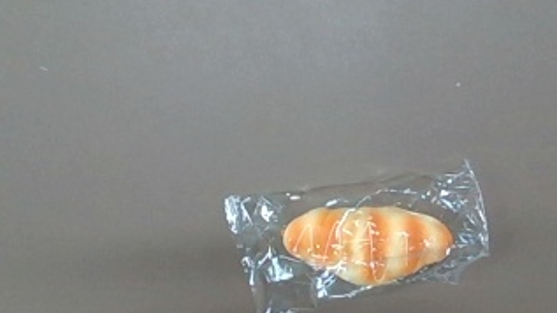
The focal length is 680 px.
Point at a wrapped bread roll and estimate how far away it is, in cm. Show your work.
Pixel: (364, 241)
Edges: (285, 247), (452, 247)
Span in the image = 452 - 285 = 167 px
Actual span ≈ 13.1 cm
Depth = focal length × actual span / span in the image = 680 × 13.1 / 167 = 53.3 cm
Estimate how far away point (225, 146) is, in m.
0.547
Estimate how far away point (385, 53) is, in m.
0.536
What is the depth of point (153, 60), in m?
0.538
